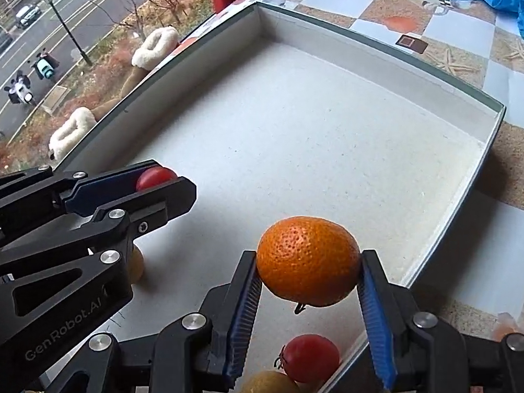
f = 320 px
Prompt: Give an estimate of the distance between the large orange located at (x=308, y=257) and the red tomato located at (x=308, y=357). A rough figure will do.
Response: 2 inches

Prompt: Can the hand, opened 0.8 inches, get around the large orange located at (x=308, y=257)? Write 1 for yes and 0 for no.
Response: 0

